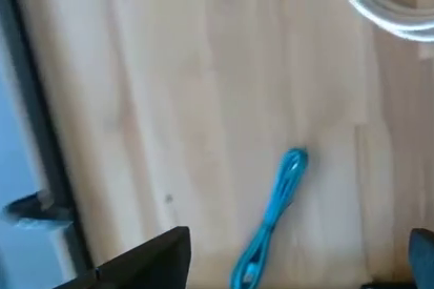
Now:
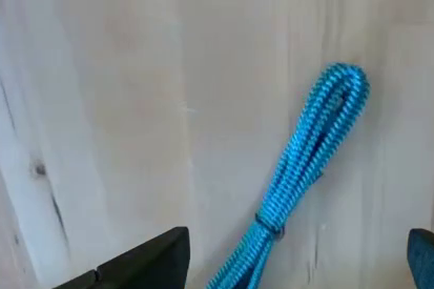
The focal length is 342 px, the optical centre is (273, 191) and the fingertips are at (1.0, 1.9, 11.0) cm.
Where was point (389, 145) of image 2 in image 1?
[328, 184]
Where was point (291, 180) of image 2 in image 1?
[275, 202]
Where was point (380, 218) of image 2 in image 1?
[331, 222]
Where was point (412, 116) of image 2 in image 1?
[337, 169]
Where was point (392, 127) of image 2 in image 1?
[327, 175]
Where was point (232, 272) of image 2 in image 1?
[251, 248]
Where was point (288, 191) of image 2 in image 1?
[274, 207]
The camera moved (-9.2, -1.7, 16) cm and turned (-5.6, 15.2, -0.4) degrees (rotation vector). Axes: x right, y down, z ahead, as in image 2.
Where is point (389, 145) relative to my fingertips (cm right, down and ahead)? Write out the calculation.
Same point in image 1: (328, 184)
Lens distortion: small
Corrected for the turn = (328, 184) rotated by (5.6, -15.2, 0.4) degrees = (237, 150)
Parallax in x = 237 - 389 = -152 px
Pixels from centre = 237 - 273 = -36 px
Depth = (focal length × move right - pixels from centre × move ahead) / parallax = (342 × (-9.2) - (-36) × 16) / (-152) = (-3146.4 - (-576)) / (-152) = -2570.4 / (-152) = 16.9 cm
Right of the camera = (x - centre x) × depth / focal length = (389 - 273) × 16.9 / 342 = 5.7 cm
Down from the camera = (y - centre y) × depth / focal length = (145 - 191) × 16.9 / 342 = -2.3 cm
From the fingertips = (right, down, depth) - fingertips = (5.7, -2.3, 16.9) - (1.0, 1.9, 11.0) = (4.7, -4.2, 5.9) cm
Would the fingertips close on that exact spot? no
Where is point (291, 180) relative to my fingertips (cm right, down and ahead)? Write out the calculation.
Same point in image 1: (275, 202)
Lens distortion: small
Corrected for the turn = (275, 202) rotated by (5.6, -15.2, 0.4) degrees = (182, 168)
Parallax in x = 182 - 291 = -109 px
Pixels from centre = 182 - 273 = -91 px
Depth = (focal length × move right - pixels from centre × move ahead) / parallax = (342 × (-9.2) - (-91) × 16) / (-109) = (-3146.4 - (-1456)) / (-109) = -1690.4 / (-109) = 15.5 cm
Right of the camera = (x - centre x) × depth / focal length = (291 - 273) × 15.5 / 342 = 0.8 cm
Down from the camera = (y - centre y) × depth / focal length = (180 - 191) × 15.5 / 342 = -0.5 cm
From the fingertips = (right, down, depth) - fingertips = (0.8, -0.5, 15.5) - (1.0, 1.9, 11.0) = (-0.2, -2.4, 4.5) cm
Would the fingertips close on that exact spot? no
